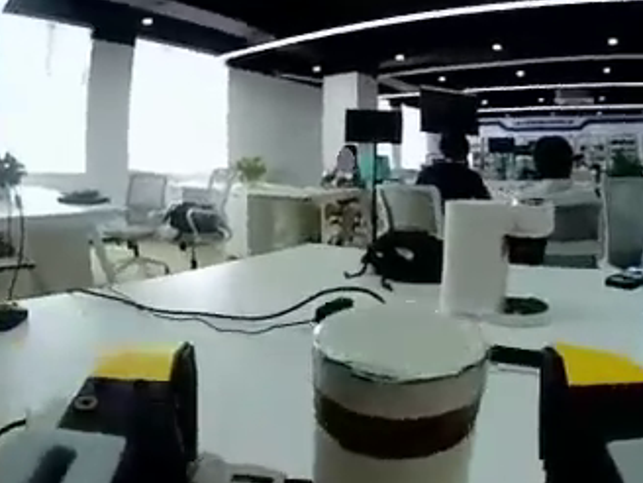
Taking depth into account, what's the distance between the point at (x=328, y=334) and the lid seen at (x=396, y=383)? around 0.1 feet
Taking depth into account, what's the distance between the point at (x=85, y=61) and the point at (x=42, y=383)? around 16.2 feet
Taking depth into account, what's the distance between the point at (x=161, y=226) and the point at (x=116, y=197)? around 6.2 feet
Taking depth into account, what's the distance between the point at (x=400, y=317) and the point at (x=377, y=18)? around 16.5 feet
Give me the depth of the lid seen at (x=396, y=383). around 0.4 feet
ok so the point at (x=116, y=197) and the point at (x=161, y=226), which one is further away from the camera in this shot the point at (x=116, y=197)
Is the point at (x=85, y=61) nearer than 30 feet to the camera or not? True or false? true
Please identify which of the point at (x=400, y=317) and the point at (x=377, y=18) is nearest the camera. the point at (x=400, y=317)
